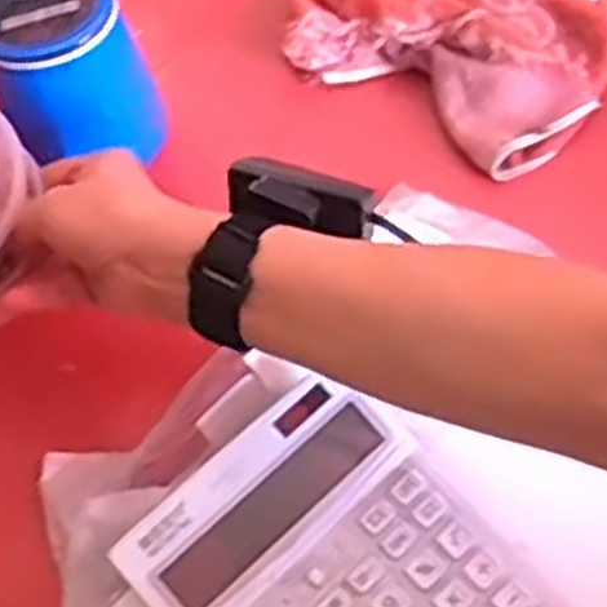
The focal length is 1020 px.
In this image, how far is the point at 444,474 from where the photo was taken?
52.6cm

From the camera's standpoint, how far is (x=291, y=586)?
506 millimetres

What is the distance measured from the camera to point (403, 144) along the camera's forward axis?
0.620 meters

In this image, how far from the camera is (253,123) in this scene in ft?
2.069

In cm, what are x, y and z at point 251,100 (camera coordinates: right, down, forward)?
(-3.2, -12.7, 63.5)

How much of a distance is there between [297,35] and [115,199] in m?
0.211

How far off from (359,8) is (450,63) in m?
0.067

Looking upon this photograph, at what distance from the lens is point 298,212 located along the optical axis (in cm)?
45.5

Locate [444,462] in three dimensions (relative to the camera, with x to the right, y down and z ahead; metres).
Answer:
(0.074, 0.082, 0.529)

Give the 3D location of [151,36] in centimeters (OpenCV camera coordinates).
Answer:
(-9.6, -17.1, 65.5)

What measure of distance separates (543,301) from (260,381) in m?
0.199

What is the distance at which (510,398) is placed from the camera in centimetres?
39.4

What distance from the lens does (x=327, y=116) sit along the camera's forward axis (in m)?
0.629

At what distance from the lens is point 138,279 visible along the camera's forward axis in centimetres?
46.2

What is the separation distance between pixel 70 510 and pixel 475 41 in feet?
1.135

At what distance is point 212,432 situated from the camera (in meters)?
0.531

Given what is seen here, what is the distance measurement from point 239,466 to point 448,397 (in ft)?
0.461
